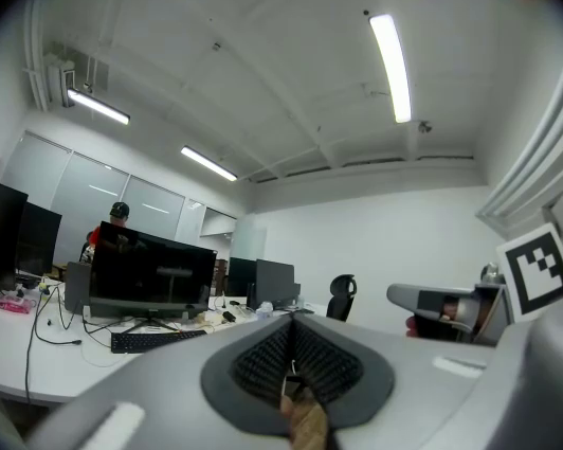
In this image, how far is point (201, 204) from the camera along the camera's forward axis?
330.0 cm

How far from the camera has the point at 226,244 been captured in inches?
156.27

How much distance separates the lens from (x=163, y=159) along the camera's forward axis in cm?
264.9

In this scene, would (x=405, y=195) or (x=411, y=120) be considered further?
(x=405, y=195)

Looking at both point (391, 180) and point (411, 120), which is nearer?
point (411, 120)

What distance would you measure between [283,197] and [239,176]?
128.9 centimetres

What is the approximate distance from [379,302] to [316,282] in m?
1.064

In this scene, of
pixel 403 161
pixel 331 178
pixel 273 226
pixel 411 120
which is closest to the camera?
pixel 411 120

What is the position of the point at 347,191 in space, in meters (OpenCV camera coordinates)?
(1.242, -0.655, 2.857)

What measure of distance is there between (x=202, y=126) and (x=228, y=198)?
1.724 m

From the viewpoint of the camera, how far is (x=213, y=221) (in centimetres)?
364.1

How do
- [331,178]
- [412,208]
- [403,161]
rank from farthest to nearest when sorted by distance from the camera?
[331,178] → [403,161] → [412,208]

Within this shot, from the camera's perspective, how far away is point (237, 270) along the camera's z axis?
141.1cm

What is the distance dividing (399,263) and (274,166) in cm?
323.5

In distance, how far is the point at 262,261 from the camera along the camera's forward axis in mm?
1263

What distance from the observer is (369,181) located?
265.8 centimetres

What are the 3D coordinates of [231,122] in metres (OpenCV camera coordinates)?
(-0.942, -1.937, 2.686)

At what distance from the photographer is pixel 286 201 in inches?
144.78

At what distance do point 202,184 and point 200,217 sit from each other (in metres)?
0.740

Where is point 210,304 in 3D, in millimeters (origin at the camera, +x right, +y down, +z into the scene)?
(-640, 695, 1246)

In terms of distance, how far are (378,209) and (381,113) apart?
1.502 m

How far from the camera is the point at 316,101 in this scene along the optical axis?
6.584 feet

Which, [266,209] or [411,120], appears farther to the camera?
[266,209]
